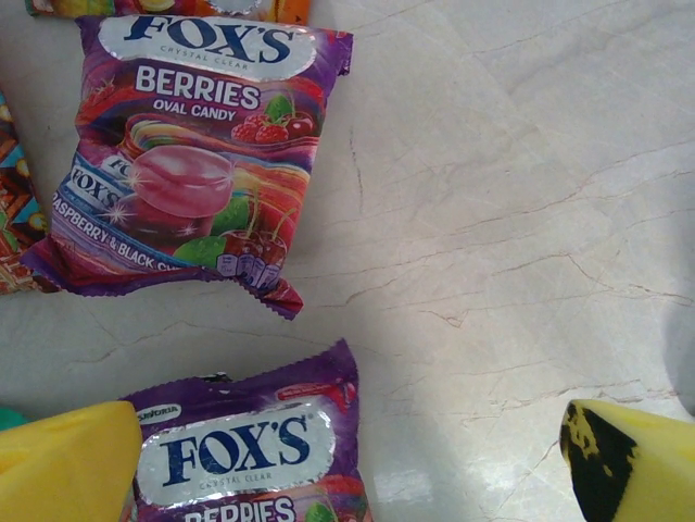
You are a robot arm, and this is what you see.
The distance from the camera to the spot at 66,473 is 2.8 in.
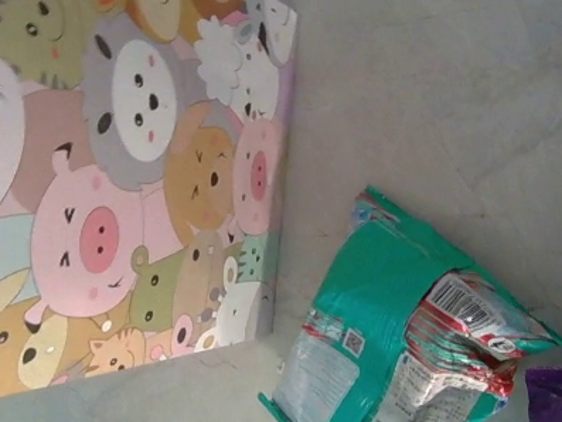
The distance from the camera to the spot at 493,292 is 10.1 in.
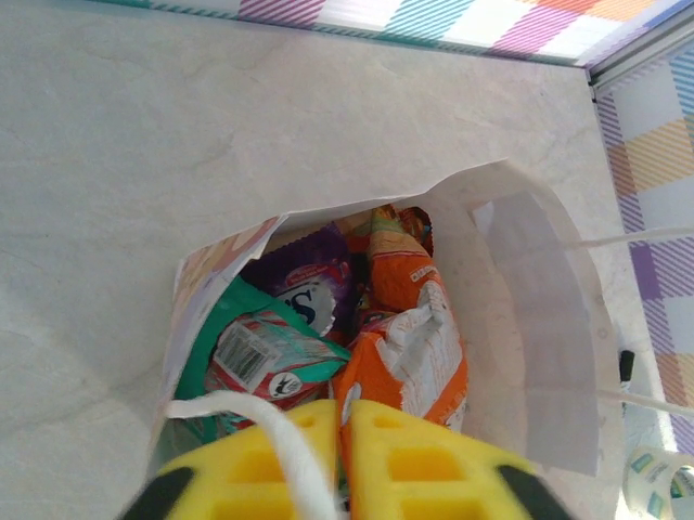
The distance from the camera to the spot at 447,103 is 21.3 in.
